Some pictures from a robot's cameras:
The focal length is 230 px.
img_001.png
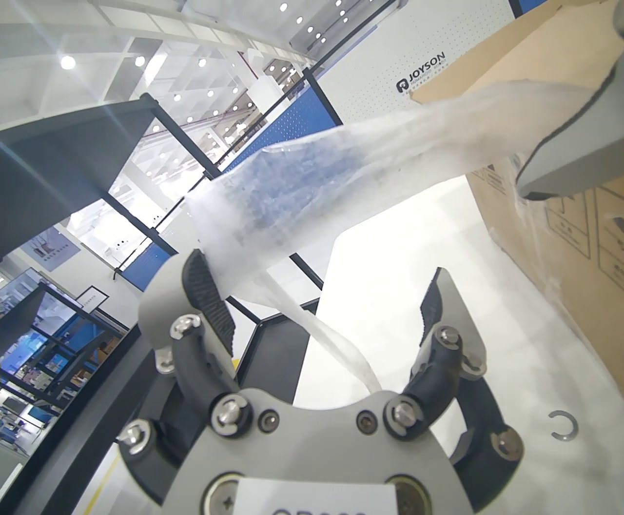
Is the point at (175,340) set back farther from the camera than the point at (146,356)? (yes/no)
no
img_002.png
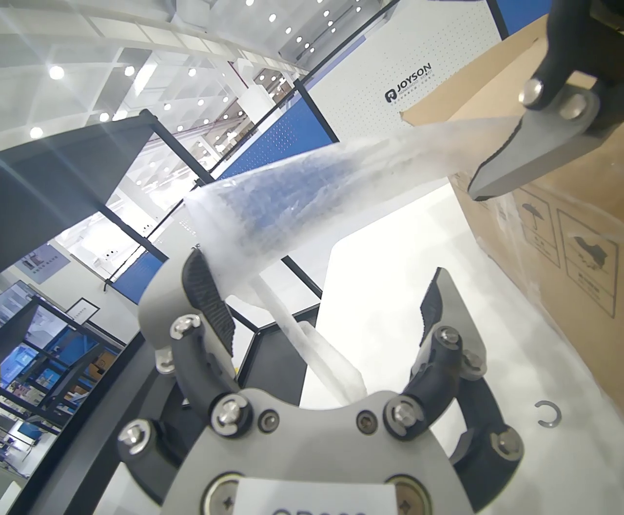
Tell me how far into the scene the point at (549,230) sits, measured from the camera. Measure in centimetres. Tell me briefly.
Maybe 11.6 centimeters.
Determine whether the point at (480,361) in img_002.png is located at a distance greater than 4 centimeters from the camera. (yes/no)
yes
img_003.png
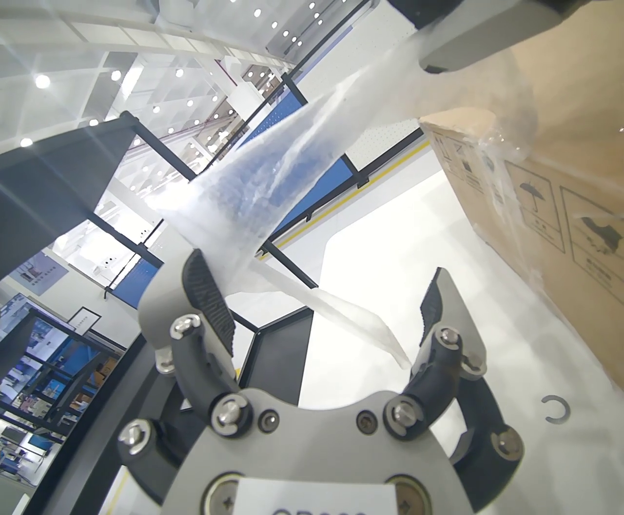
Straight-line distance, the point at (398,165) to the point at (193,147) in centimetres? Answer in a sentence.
The distance is about 516.4 centimeters.
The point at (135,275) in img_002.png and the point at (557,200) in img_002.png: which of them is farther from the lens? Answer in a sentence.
The point at (135,275) in img_002.png is the farther one.
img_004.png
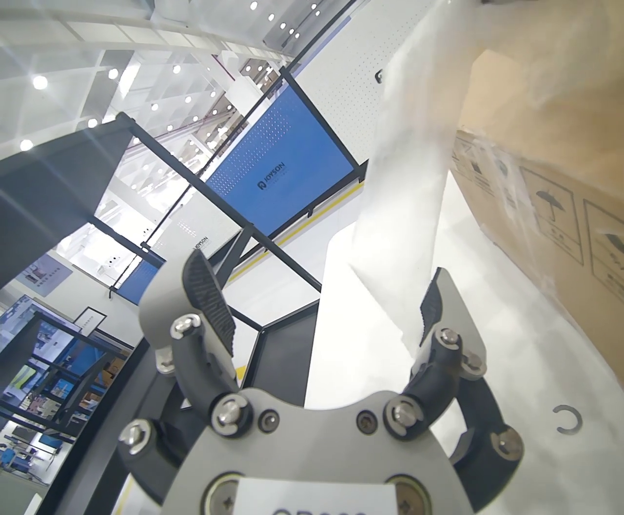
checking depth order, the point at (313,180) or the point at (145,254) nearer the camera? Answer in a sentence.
The point at (145,254) is in front.
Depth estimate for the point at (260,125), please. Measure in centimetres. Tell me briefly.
Somewhere near 212.3 centimeters.
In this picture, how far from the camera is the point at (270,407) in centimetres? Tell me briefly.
Depth: 6.1 centimeters.
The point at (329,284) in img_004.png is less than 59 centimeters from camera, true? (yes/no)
yes
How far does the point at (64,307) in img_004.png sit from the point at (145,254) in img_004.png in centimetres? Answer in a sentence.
The distance is about 375.8 centimeters.
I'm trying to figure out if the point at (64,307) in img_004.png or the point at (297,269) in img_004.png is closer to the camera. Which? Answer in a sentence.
The point at (297,269) in img_004.png is closest.
